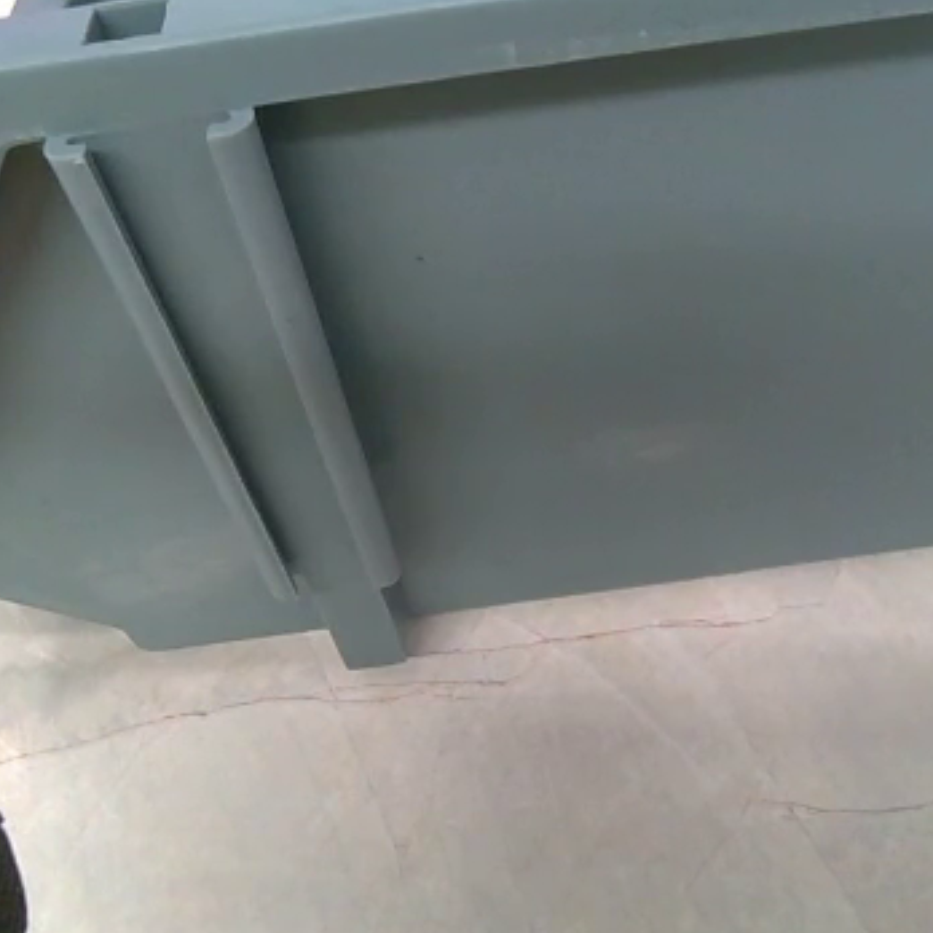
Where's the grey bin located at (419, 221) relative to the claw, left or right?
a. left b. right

a

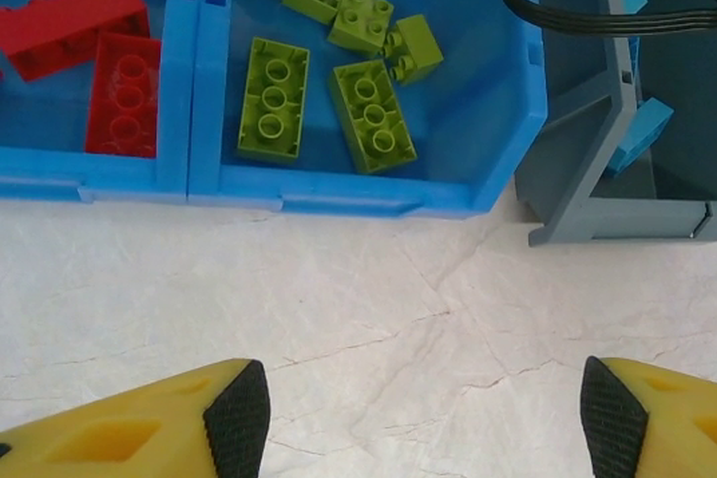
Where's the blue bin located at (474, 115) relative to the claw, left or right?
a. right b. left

a

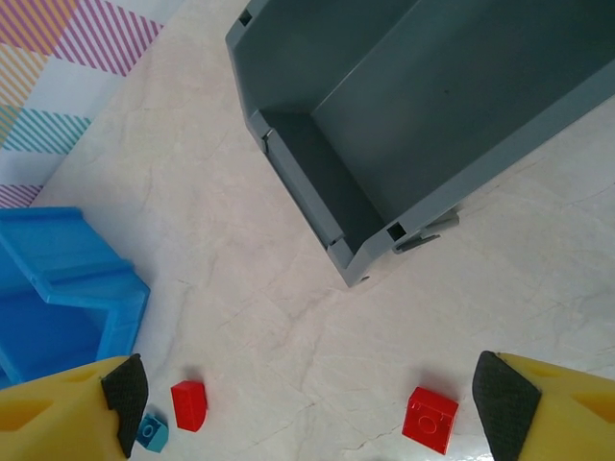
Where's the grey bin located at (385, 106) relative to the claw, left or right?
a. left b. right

b

